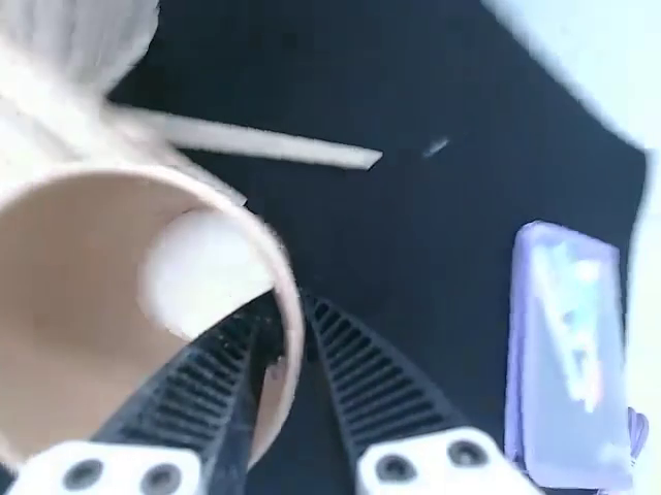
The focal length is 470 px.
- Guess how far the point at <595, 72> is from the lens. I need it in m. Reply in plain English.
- From the viewpoint of this photo, the point at <595, 72> is 0.48 m away.
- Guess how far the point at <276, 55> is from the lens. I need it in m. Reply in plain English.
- From the viewpoint of this photo, the point at <276, 55> is 0.30 m away.
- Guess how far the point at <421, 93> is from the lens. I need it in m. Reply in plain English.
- From the viewpoint of this photo, the point at <421, 93> is 0.35 m away.
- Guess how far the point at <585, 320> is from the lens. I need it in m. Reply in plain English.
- From the viewpoint of this photo, the point at <585, 320> is 0.39 m away.
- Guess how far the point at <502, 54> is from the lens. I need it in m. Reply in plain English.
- From the viewpoint of this photo, the point at <502, 54> is 0.41 m away.
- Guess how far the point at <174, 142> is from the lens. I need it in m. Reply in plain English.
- From the viewpoint of this photo, the point at <174, 142> is 0.26 m away.
